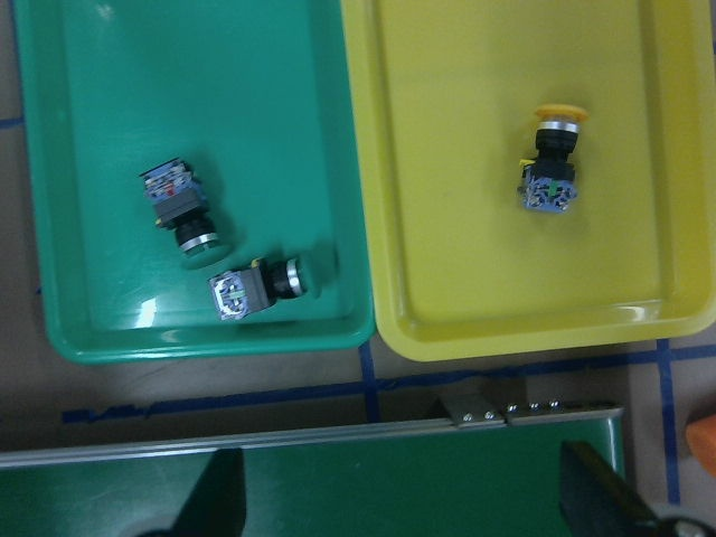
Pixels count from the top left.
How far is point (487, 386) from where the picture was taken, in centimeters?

41.7 centimeters

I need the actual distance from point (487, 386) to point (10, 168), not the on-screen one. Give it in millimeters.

413 millimeters

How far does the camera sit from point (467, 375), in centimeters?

41.6 centimeters

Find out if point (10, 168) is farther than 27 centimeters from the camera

Yes

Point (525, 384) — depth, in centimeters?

41.7 centimeters

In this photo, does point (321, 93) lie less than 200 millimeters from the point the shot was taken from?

No

